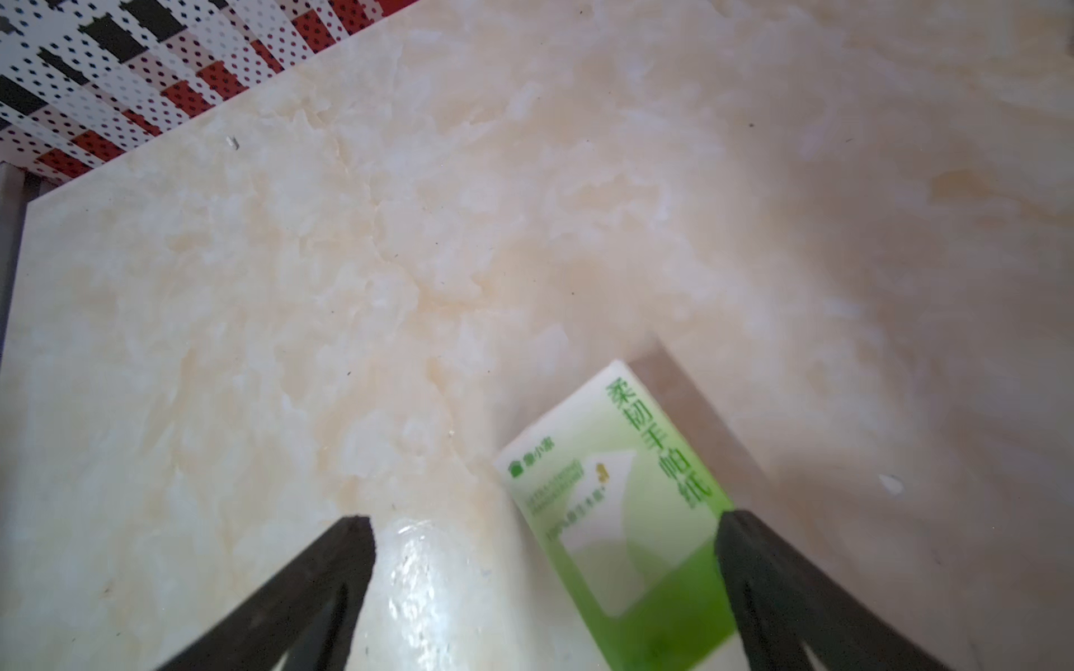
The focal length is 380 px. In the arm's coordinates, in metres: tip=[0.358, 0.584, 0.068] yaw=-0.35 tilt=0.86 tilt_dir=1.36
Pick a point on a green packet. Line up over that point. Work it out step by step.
Green packet: pixel (621, 499)
Going straight down, the gripper lands at: (549, 540)
Gap right in the picture ≈ 0.022 m
Gap up in the picture ≈ 0.010 m
Picture right, in the arm's axes = (cos(yaw), sin(yaw)) = (cos(-0.35), sin(-0.35)) = (0.939, -0.343)
Picture up, in the arm's axes = (-sin(yaw), cos(yaw)) = (0.343, 0.939)
Move = gap right × picture right + gap up × picture up = 0.022 × (0.939, -0.343) + 0.010 × (0.343, 0.939) = (0.024, 0.002) m
New position = tip + move = (0.358, 0.584) + (0.024, 0.002) = (0.382, 0.586) m
Length of the move = √(0.024² + 0.002²) = 0.024 m
Lined up before the move (within 0.02 m)? 0.024 ≥ 0.02, so no
